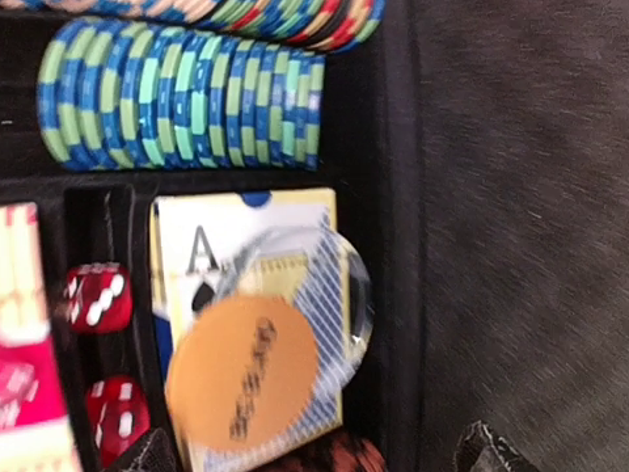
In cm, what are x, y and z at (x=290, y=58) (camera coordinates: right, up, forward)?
(-0.8, 5.6, 13.4)

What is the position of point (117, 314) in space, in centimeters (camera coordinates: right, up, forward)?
(-5.4, -2.2, 11.4)

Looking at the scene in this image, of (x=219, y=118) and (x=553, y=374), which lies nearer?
(x=219, y=118)

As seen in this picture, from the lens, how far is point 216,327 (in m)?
0.117

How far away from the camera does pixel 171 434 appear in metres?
0.119

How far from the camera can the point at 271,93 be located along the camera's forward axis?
128 millimetres

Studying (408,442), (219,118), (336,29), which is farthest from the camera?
(408,442)

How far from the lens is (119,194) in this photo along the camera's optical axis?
113 millimetres

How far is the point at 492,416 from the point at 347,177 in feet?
0.365

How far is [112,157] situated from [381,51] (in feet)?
0.341

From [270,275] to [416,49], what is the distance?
101mm

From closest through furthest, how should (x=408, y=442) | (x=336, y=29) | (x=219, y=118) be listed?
(x=219, y=118)
(x=336, y=29)
(x=408, y=442)

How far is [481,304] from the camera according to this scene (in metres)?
0.160

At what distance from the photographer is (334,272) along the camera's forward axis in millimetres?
155

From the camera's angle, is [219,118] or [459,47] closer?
[219,118]

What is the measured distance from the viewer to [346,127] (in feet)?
0.506

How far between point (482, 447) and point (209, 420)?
77mm

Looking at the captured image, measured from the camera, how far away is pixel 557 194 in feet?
0.468

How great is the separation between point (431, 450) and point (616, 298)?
0.099 meters

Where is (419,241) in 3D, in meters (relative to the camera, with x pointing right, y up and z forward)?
(0.040, -0.002, 0.167)

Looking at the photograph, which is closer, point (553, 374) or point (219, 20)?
point (219, 20)

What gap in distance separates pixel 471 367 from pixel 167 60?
5.95 inches

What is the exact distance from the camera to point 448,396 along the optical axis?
0.169 m
